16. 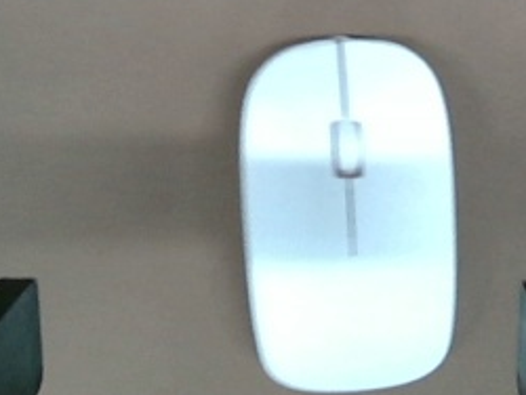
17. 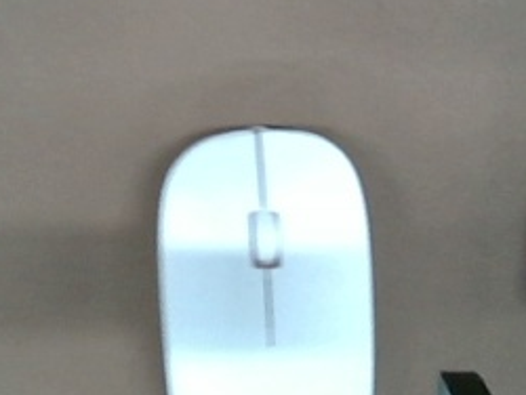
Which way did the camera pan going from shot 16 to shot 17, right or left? right
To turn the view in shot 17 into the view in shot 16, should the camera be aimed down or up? down
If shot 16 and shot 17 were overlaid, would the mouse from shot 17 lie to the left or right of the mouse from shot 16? left
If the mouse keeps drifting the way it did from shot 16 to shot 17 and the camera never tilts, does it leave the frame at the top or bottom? bottom
